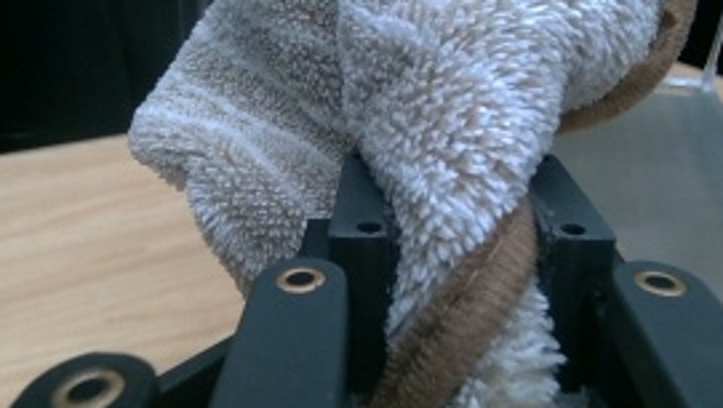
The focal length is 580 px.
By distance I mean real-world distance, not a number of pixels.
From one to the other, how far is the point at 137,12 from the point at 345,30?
5.459 ft

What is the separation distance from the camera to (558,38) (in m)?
0.084

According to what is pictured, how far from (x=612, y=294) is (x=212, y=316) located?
0.872 ft

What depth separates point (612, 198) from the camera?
1.331ft

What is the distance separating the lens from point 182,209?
39.8 cm

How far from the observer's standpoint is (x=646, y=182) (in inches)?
16.74

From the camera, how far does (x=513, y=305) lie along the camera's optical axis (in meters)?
0.078

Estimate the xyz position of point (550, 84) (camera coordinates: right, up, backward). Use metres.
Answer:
(0.028, 0.018, -0.084)

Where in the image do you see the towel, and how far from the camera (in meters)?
(465,38), 0.084 meters

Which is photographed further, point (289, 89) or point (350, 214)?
point (289, 89)

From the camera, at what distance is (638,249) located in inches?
13.95

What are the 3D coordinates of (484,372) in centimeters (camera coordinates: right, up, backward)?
(1.6, -2.2, -7.6)

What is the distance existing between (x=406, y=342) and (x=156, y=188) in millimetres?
376

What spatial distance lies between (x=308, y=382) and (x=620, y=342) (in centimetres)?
3.7

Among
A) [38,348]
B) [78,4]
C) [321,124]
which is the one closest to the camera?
[321,124]

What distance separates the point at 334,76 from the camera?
108 millimetres

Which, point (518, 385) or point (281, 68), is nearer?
point (518, 385)

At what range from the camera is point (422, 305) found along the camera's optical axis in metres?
0.079
